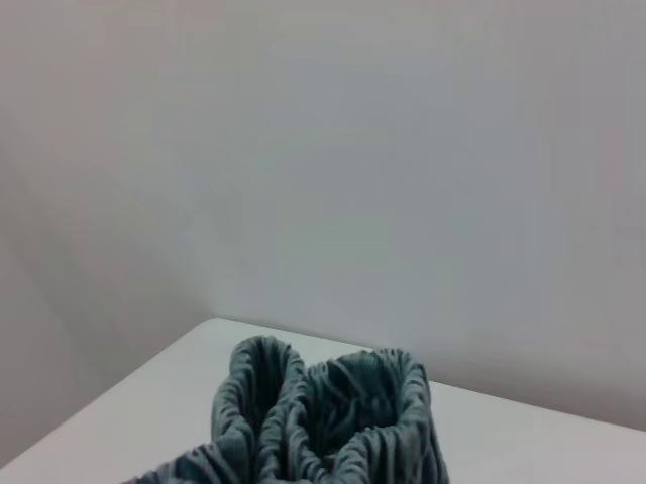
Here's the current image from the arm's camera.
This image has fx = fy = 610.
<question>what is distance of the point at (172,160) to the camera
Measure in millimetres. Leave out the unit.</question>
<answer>626</answer>
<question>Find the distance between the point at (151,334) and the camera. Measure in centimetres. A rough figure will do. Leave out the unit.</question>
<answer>96</answer>
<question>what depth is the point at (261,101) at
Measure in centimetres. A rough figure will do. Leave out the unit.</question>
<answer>48</answer>
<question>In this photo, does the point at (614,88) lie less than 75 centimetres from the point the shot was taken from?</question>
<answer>Yes.</answer>
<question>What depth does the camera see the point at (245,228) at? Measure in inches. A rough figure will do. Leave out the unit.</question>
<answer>24</answer>
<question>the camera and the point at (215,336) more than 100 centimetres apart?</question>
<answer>No.</answer>
